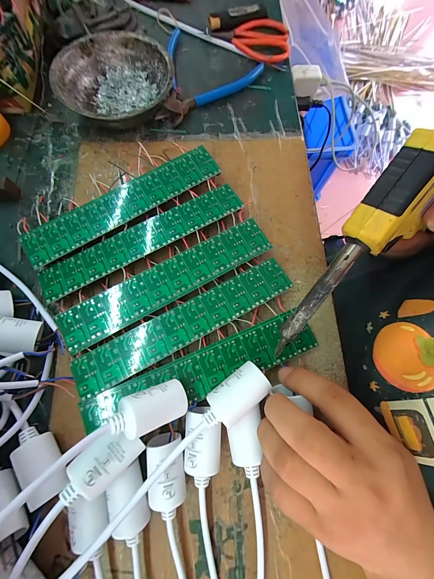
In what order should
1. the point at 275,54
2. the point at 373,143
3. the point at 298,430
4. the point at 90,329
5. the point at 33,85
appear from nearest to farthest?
the point at 298,430
the point at 90,329
the point at 33,85
the point at 275,54
the point at 373,143

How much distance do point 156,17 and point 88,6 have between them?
0.086 meters

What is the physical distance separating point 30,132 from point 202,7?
311 mm

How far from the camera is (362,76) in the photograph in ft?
4.720

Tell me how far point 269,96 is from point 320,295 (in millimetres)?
285

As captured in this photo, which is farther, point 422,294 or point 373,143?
point 373,143

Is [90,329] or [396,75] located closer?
[90,329]

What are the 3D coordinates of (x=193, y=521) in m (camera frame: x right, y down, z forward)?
(-0.018, 0.182, 0.202)

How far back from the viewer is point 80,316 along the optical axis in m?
0.225

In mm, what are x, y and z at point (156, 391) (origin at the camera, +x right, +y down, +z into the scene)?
(-43, 73, 183)

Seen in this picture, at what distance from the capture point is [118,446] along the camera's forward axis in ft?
0.572

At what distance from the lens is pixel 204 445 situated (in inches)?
7.48

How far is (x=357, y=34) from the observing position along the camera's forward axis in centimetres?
165.0

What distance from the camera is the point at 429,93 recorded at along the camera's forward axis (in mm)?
1469

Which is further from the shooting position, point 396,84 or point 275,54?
point 396,84

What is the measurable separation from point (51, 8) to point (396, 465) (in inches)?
24.10

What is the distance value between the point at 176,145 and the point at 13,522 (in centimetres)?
35.3

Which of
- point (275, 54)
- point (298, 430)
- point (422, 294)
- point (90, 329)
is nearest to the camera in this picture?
point (298, 430)

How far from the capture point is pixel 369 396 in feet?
0.694

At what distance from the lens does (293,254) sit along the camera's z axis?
0.264 meters

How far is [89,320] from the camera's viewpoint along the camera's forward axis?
8.83 inches

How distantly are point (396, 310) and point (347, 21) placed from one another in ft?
7.828

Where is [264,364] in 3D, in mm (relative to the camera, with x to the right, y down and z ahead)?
(41, 64, 220)
